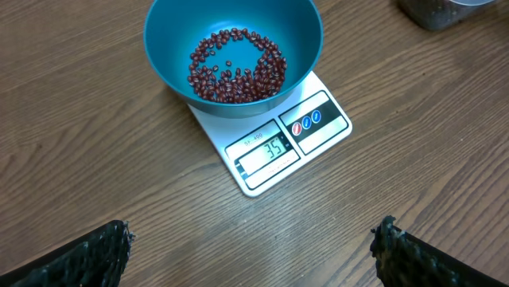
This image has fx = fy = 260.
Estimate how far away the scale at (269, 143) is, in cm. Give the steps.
True size ≈ 15.1 cm
Opposite edges: (219, 154), (325, 87)
Apparent size = sqrt((325 - 219)^2 + (154 - 87)^2) = 125 px
Depth = focal length * true size / apparent size = 260 * 15.1 / 125 = 31.4 cm
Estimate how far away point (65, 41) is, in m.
0.357
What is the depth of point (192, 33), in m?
0.297
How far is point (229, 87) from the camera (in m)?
0.285
